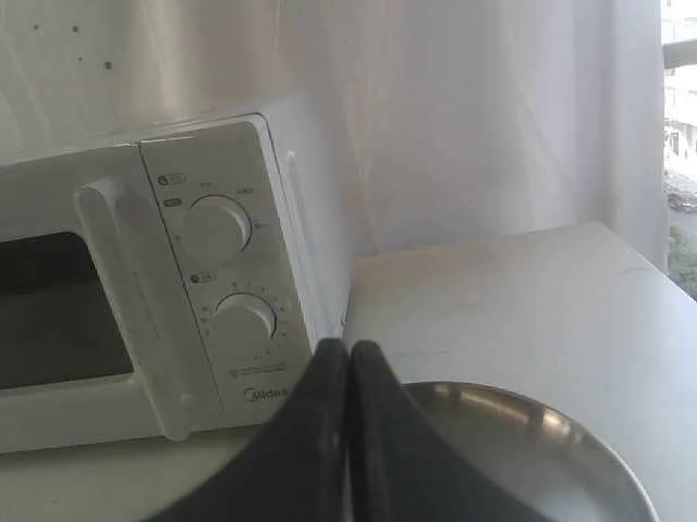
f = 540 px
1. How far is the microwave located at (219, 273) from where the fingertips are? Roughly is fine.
28 centimetres.
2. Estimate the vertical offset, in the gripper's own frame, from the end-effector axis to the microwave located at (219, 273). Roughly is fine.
9 centimetres down.
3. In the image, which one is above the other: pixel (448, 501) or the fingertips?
The fingertips.
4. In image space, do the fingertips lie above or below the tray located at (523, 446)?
Above.
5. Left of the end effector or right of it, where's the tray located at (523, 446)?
Right.
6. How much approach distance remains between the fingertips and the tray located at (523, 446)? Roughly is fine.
20 centimetres.
